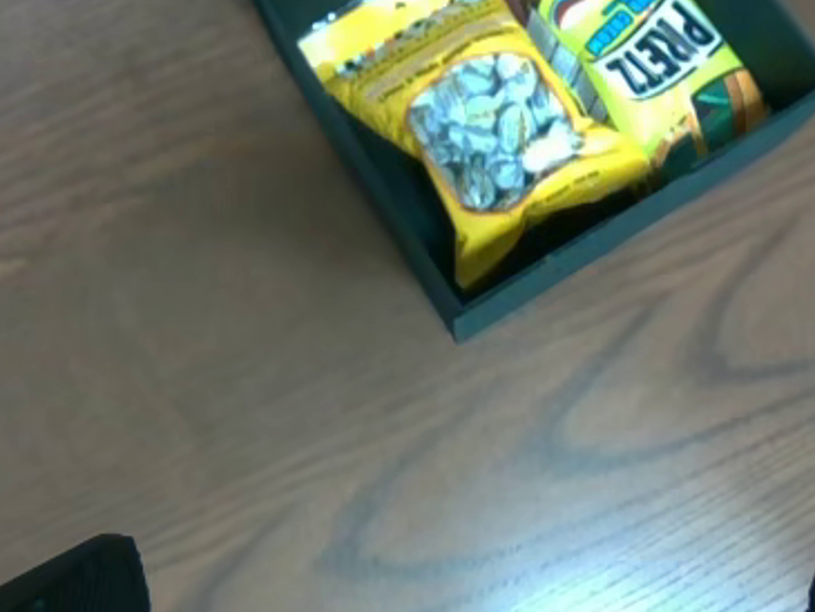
**left or right of the jaws: the yellow packet at column 423, row 54**
Left, judging by the image.

**Would the yellow packet at column 423, row 54 remain out ahead of the end effector after it moves 30 in forward?**
No

**How far is the yellow packet at column 423, row 54 from the tool's pointing line, up or down, in the wrist camera image?**
I'd say 1.3 in up.

